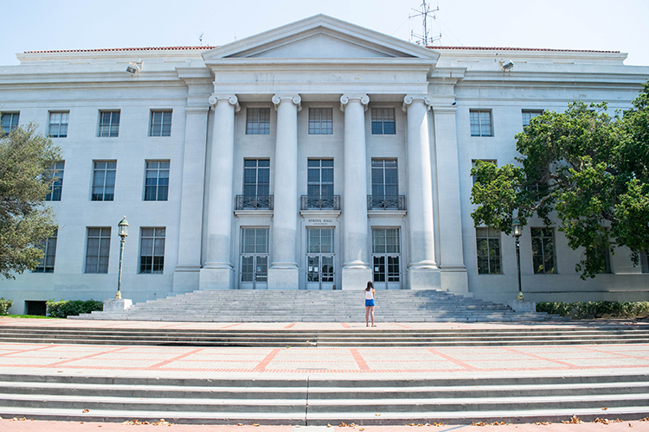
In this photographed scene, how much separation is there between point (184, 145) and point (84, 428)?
22752 millimetres

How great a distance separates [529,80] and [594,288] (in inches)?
539

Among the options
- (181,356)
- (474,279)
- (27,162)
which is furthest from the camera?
(474,279)

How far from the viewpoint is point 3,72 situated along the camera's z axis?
29422mm

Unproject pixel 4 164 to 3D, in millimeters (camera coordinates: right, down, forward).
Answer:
(-15622, -2516, 21359)

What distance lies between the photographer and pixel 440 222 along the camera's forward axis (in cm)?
2658

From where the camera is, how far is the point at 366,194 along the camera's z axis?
87.0 ft

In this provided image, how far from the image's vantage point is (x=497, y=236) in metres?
27.2

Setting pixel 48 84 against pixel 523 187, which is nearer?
pixel 523 187

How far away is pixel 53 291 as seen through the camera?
26.6m

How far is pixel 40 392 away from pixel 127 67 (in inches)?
964

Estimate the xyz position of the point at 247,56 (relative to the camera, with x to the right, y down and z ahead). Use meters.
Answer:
(-4.75, -9.90, 27.11)

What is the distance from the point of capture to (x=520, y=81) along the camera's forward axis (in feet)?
93.6

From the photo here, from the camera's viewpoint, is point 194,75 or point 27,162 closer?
point 27,162

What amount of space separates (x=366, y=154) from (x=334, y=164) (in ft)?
7.03

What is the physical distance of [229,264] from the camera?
2552 centimetres

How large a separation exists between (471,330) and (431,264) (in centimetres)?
997

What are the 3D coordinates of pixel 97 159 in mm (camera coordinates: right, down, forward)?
(-14613, -3646, 28125)

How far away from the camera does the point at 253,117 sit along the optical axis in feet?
93.8

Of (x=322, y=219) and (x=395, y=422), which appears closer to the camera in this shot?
(x=395, y=422)

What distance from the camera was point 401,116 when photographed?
28.5 meters

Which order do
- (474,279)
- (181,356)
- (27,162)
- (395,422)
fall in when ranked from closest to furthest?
(395,422), (181,356), (27,162), (474,279)

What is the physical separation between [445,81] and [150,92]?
19213mm
